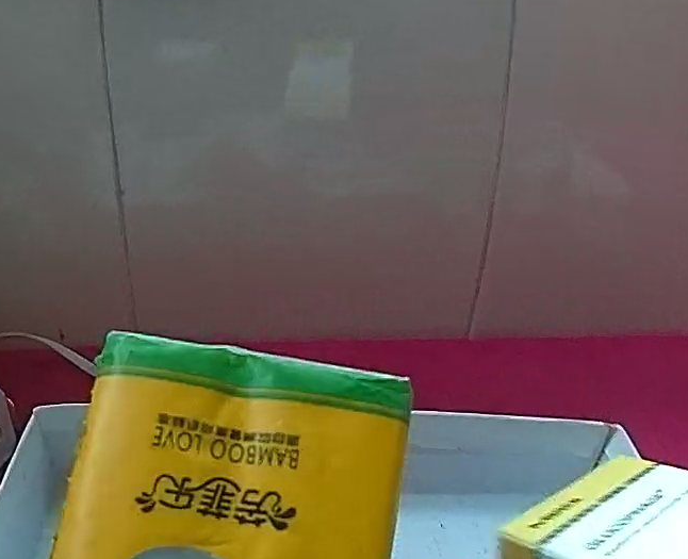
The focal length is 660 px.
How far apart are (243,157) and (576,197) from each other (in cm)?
18.6

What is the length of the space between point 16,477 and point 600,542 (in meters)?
0.188

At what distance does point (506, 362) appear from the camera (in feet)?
1.196

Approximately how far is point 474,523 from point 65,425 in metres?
0.170

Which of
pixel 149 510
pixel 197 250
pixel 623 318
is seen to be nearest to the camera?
pixel 149 510

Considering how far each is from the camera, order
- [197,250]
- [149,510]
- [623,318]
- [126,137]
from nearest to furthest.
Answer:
[149,510], [126,137], [197,250], [623,318]

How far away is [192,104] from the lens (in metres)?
0.288

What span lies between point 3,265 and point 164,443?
10.08 inches

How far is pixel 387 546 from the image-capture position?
0.090 metres

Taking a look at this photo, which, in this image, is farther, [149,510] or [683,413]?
[683,413]

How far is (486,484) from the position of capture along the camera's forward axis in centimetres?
26.6

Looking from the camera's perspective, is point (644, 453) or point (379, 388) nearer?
point (379, 388)

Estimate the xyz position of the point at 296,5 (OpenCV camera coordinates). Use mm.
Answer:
(-15, -124, 278)

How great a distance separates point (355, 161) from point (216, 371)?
0.773 feet

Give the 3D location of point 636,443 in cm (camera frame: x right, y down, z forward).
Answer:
(15.7, 7.6, 31.4)

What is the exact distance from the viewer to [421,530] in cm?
24.7

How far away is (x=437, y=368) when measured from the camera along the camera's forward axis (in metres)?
0.353

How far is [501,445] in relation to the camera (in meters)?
0.260

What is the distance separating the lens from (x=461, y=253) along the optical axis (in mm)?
358

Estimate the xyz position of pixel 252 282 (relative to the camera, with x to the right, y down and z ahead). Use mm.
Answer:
(-47, 2, 338)

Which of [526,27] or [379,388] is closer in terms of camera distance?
[379,388]

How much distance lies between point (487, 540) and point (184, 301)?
0.628ft

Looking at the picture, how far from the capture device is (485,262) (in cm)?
36.3
